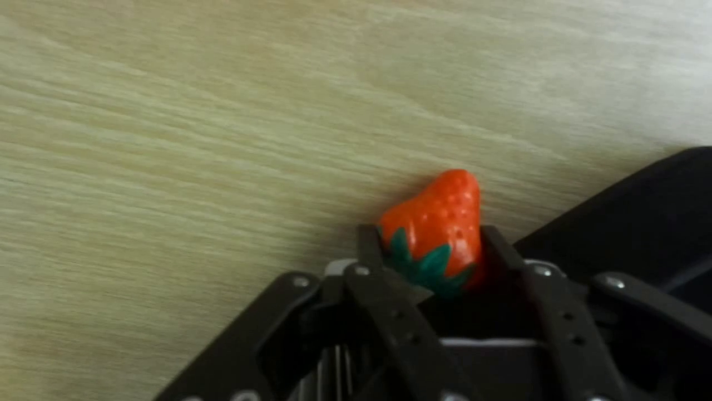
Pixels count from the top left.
Question: Width of the strawberry toy please.
a: 1.4 inches
b: 1.0 inches
Answer: a

